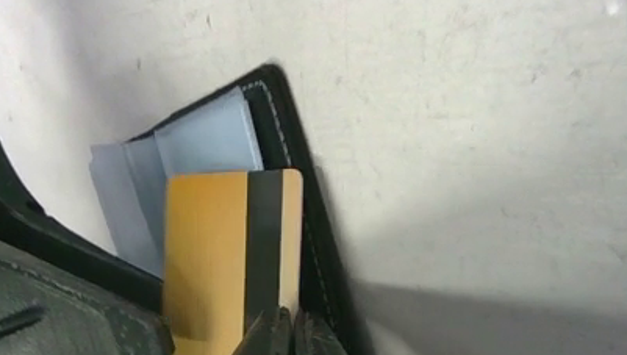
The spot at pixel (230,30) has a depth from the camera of 16.6 cm.
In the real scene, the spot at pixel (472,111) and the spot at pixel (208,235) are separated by 8.5 cm, point to point.
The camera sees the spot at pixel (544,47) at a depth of 9.7 cm.
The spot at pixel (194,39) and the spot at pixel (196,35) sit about 0.2 cm from each other.
